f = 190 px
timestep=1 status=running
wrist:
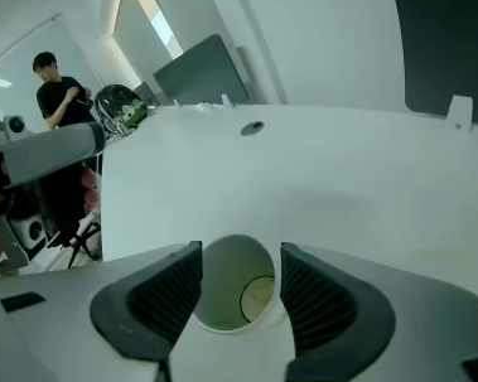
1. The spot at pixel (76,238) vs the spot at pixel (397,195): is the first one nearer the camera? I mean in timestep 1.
No
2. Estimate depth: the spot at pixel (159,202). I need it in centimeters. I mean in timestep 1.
42.5
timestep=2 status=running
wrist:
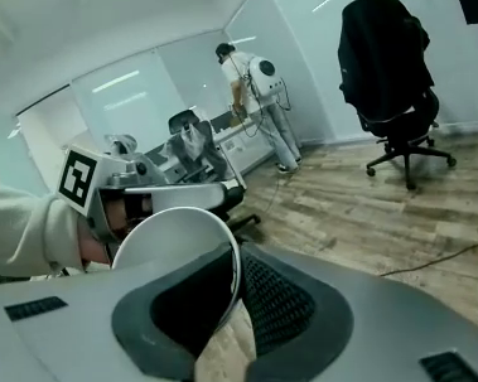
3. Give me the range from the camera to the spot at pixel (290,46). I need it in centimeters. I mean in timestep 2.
181.9
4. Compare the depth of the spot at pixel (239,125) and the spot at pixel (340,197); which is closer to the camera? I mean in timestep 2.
spot at pixel (340,197)
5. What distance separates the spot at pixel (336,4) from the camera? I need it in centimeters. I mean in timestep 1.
24.6
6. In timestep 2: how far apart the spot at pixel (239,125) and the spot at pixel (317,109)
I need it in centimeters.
104.6
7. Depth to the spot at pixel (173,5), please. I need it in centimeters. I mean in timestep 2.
188.0
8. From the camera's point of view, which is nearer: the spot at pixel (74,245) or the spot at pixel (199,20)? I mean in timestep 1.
spot at pixel (199,20)
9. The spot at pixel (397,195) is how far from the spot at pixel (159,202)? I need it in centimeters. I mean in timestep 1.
44.7
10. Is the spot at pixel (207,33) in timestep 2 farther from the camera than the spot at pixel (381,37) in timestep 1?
Yes
